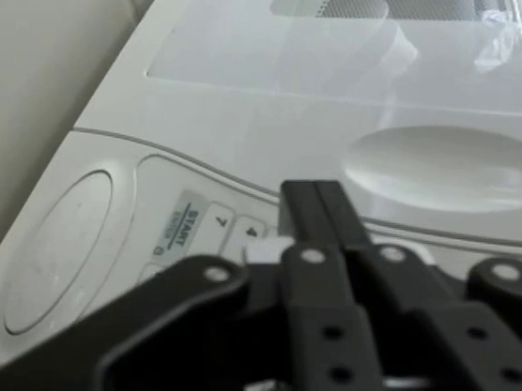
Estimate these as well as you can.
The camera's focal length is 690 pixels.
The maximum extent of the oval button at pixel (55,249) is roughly 63 millimeters.
